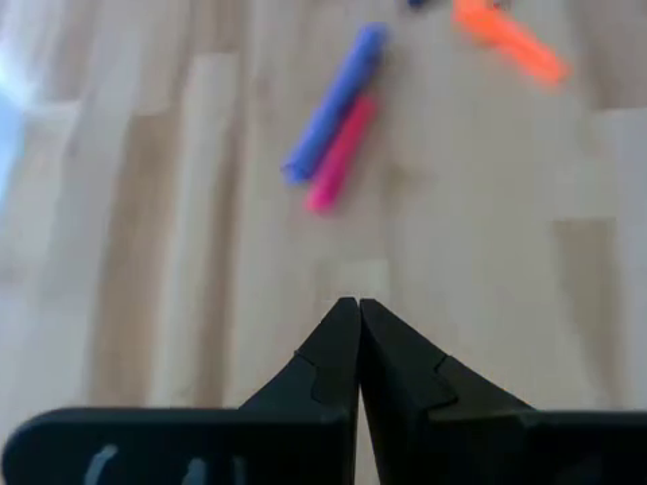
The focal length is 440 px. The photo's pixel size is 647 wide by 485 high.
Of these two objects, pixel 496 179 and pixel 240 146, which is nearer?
pixel 496 179

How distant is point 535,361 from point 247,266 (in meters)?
0.17

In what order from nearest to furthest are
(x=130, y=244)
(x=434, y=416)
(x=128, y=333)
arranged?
(x=434, y=416) → (x=128, y=333) → (x=130, y=244)

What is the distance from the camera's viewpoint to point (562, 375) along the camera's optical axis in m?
0.22

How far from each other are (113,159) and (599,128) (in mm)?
313

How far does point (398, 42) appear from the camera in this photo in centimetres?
30.4

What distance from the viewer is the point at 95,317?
26.1 centimetres

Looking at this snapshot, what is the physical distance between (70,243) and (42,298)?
1.50 inches

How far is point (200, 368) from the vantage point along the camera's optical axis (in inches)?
9.53

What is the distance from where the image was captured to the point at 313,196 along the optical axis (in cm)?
26.1

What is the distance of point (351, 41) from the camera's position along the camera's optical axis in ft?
1.01

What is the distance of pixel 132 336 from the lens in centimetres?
25.4

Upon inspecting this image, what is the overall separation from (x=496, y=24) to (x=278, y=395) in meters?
0.30

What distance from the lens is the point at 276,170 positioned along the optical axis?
0.28m

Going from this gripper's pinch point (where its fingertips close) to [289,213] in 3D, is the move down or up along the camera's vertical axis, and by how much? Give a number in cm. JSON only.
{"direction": "up", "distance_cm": 3.8}

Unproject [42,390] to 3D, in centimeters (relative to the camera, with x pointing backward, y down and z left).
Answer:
(-24.9, 8.5, 16.2)

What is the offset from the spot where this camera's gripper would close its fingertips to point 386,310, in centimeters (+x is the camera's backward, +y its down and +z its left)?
(1.0, -0.5, -0.4)

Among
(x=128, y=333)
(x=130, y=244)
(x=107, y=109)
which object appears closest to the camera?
(x=128, y=333)

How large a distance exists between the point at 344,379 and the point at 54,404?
0.25m

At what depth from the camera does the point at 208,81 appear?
1.028 feet

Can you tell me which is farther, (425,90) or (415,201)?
(425,90)

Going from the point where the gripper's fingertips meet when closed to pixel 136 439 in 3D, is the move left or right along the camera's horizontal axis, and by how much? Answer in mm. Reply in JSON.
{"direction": "left", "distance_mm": 25}

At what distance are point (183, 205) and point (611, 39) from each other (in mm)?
297

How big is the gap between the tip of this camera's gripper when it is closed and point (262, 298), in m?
0.15

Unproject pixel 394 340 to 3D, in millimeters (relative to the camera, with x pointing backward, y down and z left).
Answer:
(-81, 18, -13)

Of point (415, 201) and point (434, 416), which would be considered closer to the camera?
point (434, 416)

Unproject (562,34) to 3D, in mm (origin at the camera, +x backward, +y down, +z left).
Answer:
(-288, -138, -159)
